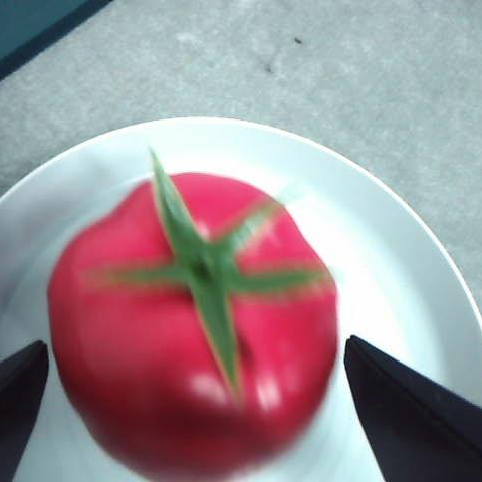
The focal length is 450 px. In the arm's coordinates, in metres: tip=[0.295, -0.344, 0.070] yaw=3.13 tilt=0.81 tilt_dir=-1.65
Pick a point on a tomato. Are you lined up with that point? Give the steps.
Tomato: at (196, 321)
Spot straight below the gripper: (201, 351)
Gap right in the image: about -0.004 m
Gap up in the image: about 0.001 m
Image right, in the arm's axes = (cos(yaw), sin(yaw)) = (cos(3.13), sin(3.13)) = (-1.000, 0.012)
Image up, in the arm's axes = (-sin(yaw), cos(yaw)) = (-0.012, -1.000)
Move = gap right * image right + gap up * image up = -0.004 * (-1.000, 0.012) + 0.001 * (-0.012, -1.000) = (0.004, -0.001) m
Goal = tip + move = (0.295, -0.344) + (0.004, -0.001) = (0.299, -0.345) m
Distance to move = sqrt(0.004^2 + (-0.001)^2) = 0.004 m
Lined up (within 0.02 m)? 0.004 < 0.02, so yes
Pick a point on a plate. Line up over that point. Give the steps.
Plate: at (392, 231)
Spot straight below the gripper: (201, 351)
Gap right in the image: about 0.076 m
Gap up in the image: about 0.054 m
Image right, in the arm's axes = (cos(yaw), sin(yaw)) = (cos(3.13), sin(3.13)) = (-1.000, 0.012)
Image up, in the arm's axes = (-sin(yaw), cos(yaw)) = (-0.012, -1.000)
Move = gap right * image right + gap up * image up = 0.076 * (-1.000, 0.012) + 0.054 * (-0.012, -1.000) = (-0.077, -0.053) m
Goal = tip + move = (0.295, -0.344) + (-0.077, -0.053) = (0.218, -0.397) m
Distance to move = sqrt((-0.077)^2 + (-0.053)^2) = 0.093 m
Lined up before moving (within 0.02 m)? 0.093 >= 0.02, so no
